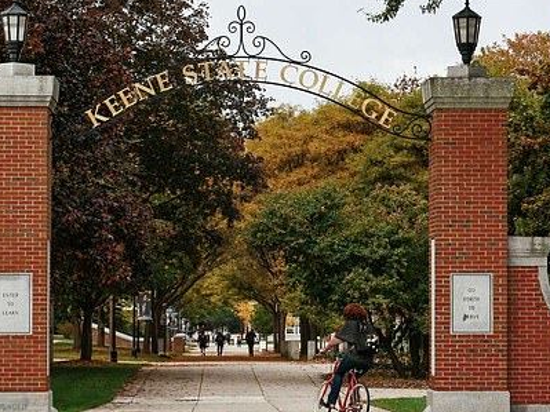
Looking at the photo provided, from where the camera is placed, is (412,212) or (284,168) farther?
(284,168)

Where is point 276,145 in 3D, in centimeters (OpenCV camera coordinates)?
(6, -270, 6006)

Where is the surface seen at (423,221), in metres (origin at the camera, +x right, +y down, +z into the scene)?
(3.77, 0.39, 34.30)

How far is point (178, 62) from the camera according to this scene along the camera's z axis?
124 feet

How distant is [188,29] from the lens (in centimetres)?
3861

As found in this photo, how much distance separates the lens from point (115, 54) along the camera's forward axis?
29.0 metres

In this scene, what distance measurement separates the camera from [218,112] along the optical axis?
40.3m

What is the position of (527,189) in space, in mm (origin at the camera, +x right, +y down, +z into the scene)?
(6879, -450, 37005)

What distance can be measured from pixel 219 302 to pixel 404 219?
45.3m

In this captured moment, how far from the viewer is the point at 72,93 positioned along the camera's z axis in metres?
27.5

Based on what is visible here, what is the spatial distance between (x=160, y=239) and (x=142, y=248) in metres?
10.8

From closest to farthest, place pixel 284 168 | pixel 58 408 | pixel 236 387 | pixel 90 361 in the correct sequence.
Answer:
1. pixel 58 408
2. pixel 236 387
3. pixel 90 361
4. pixel 284 168

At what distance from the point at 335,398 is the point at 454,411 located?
1671 millimetres

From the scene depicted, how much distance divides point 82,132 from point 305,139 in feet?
116

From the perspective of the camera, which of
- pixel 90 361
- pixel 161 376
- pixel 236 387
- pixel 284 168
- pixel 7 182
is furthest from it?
pixel 284 168

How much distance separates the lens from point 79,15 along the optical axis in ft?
98.4

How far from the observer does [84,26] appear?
94.2 ft

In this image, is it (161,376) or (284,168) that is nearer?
(161,376)

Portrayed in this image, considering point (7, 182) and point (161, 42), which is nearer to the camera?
point (7, 182)

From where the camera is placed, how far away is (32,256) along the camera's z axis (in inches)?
725

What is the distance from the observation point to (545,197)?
3466cm

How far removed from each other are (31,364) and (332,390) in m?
4.13

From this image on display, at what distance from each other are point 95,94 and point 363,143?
1245 inches
